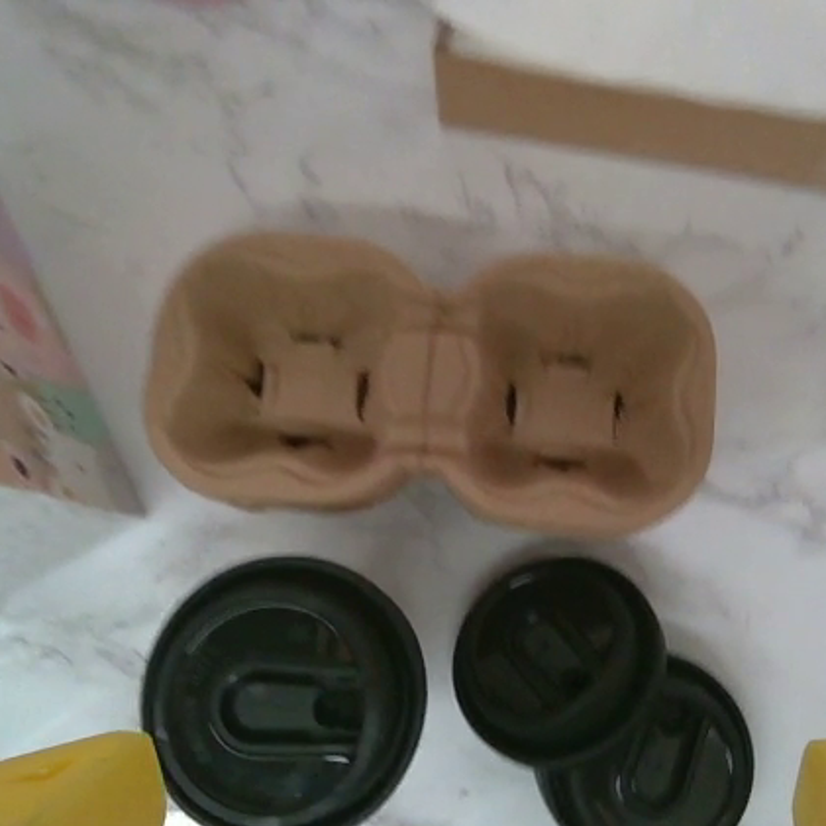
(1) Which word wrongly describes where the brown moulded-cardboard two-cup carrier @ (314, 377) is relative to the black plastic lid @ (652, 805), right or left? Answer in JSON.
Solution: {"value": "right"}
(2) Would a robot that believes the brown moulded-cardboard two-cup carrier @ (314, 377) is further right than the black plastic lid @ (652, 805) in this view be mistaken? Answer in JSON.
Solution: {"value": "yes"}
